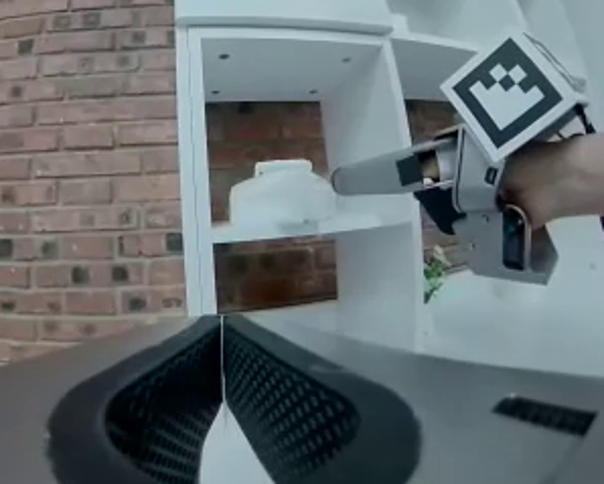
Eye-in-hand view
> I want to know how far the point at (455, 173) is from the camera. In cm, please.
20.1 cm
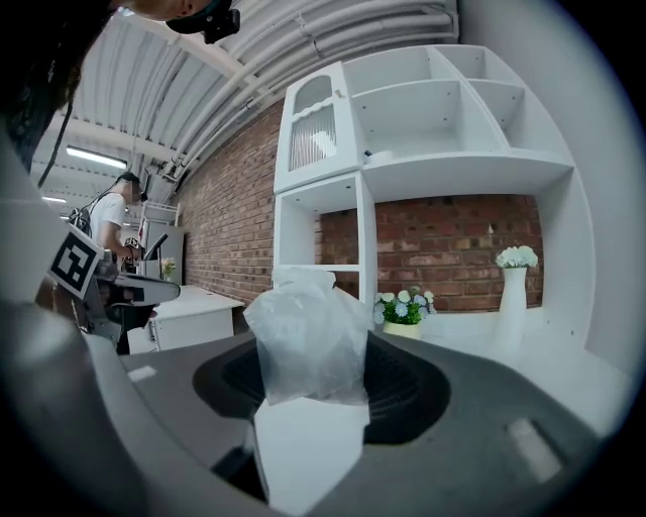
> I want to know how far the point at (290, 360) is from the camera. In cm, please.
6.7 cm
